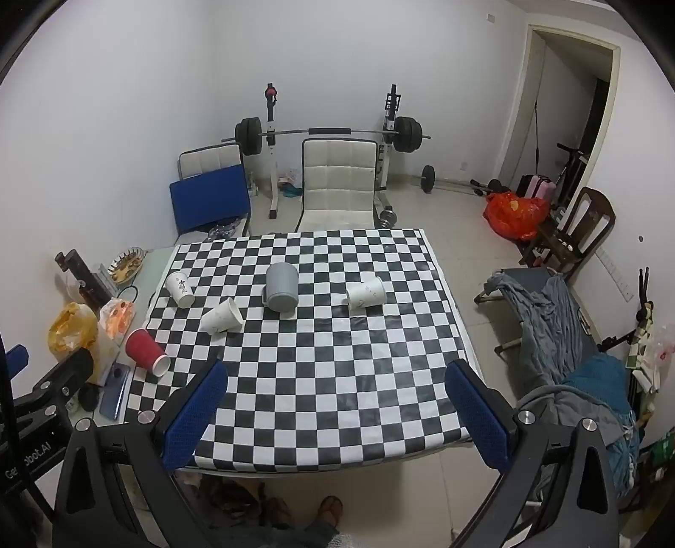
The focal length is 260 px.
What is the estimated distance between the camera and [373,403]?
0.516 m

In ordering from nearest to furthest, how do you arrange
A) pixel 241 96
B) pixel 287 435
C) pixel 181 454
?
pixel 181 454
pixel 287 435
pixel 241 96

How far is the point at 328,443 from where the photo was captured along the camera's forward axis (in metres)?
0.451

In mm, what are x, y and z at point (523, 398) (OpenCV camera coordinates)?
(1004, 655, 1031)

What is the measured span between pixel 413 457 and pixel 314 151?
4.548 ft

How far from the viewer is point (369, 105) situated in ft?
6.654

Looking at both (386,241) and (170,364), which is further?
(386,241)

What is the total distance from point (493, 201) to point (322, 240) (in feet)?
7.065

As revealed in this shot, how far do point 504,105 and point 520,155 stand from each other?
27.02 inches

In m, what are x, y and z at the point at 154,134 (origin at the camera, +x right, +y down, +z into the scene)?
(-0.931, -0.732, 0.961)

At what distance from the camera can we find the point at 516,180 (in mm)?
2661

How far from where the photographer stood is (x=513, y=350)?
1359mm

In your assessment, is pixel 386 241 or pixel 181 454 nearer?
pixel 181 454

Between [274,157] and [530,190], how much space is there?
268.2 cm

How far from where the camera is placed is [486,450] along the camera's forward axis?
0.070 metres

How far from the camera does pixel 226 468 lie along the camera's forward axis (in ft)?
1.316

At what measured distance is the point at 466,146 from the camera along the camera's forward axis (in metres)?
2.389

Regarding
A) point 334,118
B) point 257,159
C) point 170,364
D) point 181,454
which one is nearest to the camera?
point 181,454

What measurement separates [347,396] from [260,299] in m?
0.349

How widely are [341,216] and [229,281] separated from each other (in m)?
0.894

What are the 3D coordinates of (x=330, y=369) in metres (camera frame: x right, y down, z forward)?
(-0.015, 0.216, 0.569)

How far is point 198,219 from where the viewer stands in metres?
1.366

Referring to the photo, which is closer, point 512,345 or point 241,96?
point 512,345
